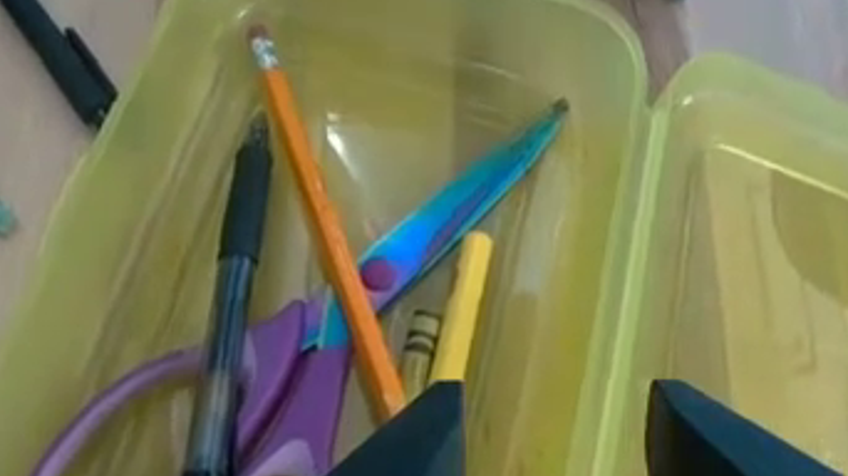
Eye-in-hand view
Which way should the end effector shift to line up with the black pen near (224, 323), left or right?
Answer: left
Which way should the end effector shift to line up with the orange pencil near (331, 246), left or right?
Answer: left
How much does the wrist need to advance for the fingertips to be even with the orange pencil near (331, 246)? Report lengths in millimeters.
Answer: around 122 millimeters
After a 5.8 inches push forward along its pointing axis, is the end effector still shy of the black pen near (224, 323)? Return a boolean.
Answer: false
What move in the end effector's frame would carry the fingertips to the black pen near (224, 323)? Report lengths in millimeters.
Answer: left: 80 millimeters, down: 34 millimeters, forward: 102 millimeters
